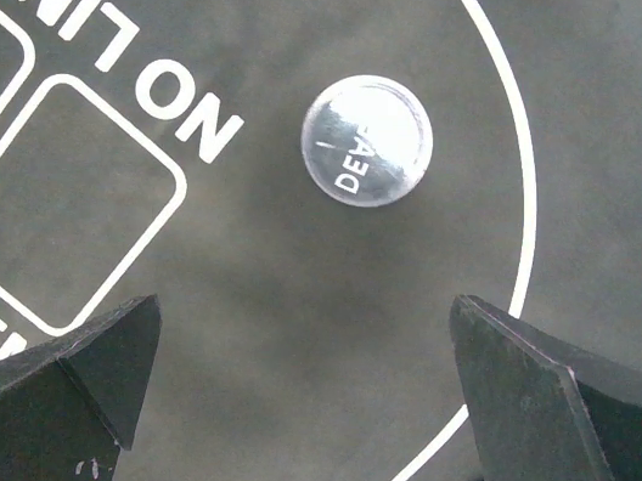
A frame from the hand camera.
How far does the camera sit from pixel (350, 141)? From the lens, pixel (350, 141) is about 20.6cm away.
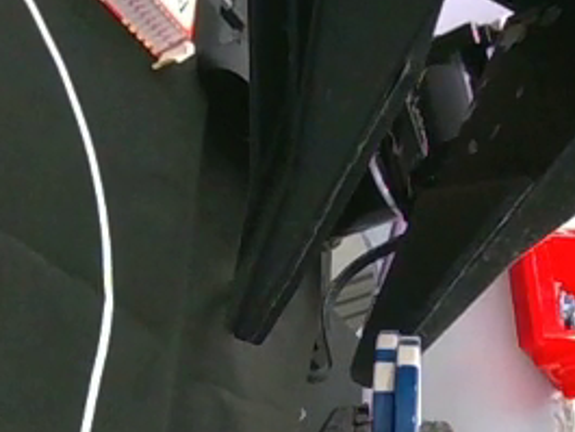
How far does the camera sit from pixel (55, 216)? From the lens, pixel (55, 216) is about 37.1cm away.
